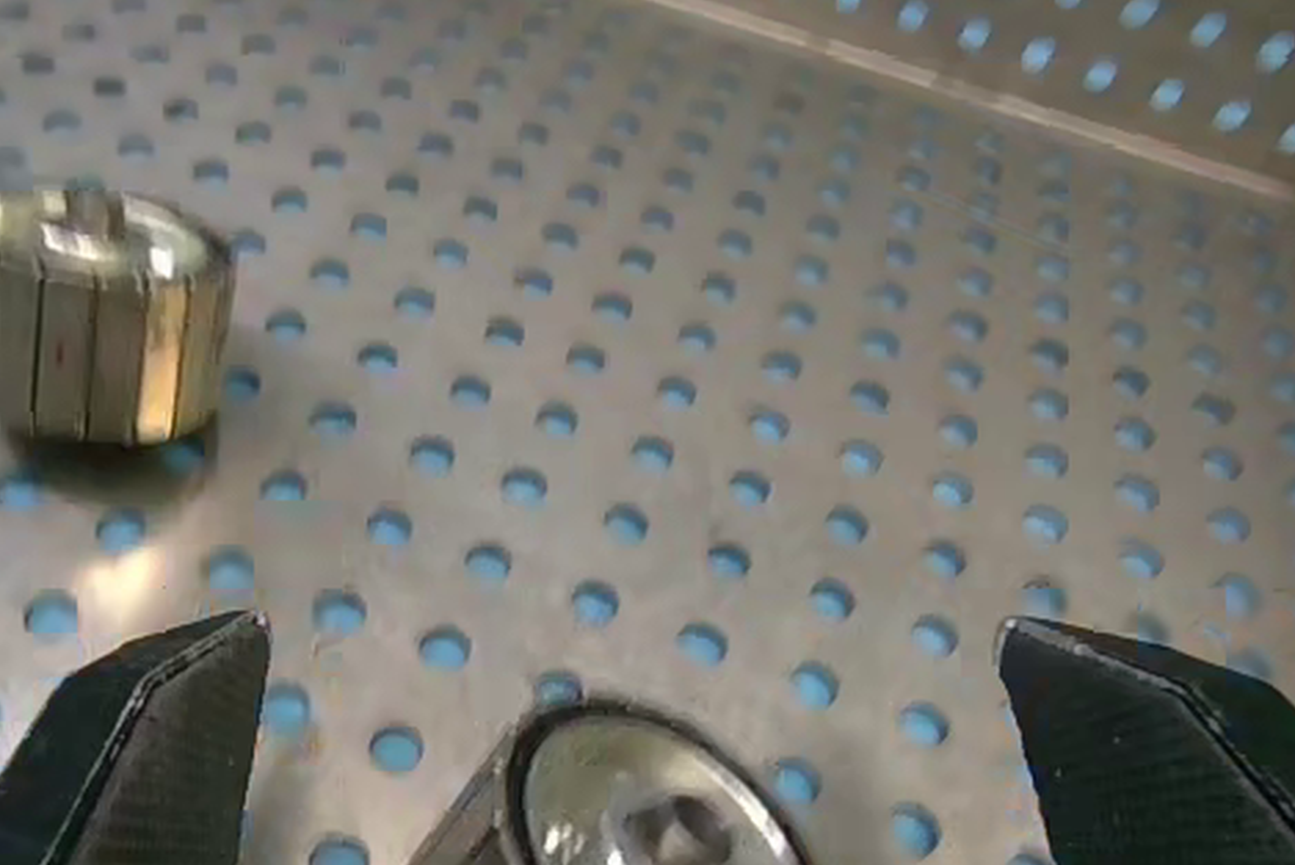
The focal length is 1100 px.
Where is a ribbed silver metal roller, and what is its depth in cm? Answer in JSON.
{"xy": [81, 302], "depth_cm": 12.8}
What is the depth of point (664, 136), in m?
0.238
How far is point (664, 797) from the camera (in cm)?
10.4
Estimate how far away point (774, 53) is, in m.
0.273
